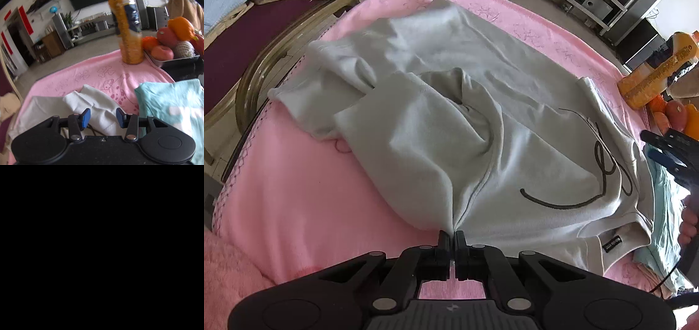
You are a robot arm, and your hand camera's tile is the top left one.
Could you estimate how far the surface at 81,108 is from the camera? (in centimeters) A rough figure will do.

21 cm

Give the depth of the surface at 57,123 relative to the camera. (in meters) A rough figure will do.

0.07 m

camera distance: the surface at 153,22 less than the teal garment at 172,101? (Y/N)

N

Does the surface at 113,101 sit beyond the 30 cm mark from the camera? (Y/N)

N

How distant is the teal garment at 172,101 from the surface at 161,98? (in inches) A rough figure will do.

1 in

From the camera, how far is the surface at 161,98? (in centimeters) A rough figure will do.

15 cm

